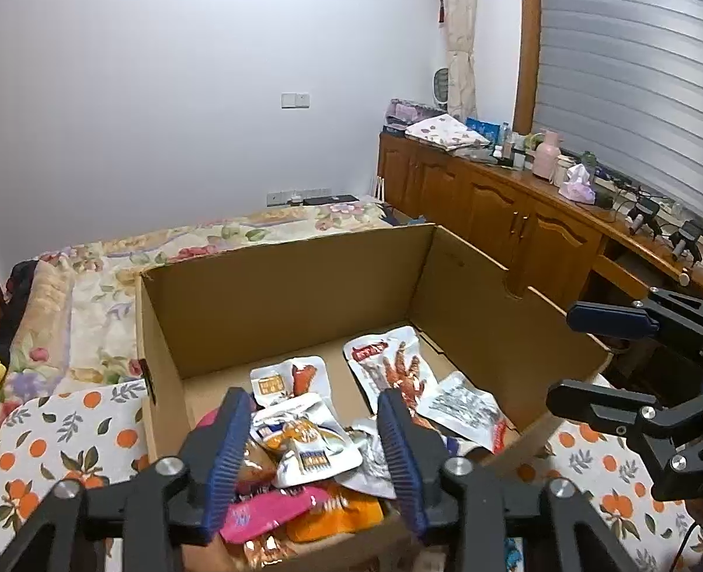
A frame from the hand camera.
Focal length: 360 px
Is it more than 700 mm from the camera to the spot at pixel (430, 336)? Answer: No
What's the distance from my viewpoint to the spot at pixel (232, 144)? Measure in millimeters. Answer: 1788
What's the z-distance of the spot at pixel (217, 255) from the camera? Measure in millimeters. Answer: 278
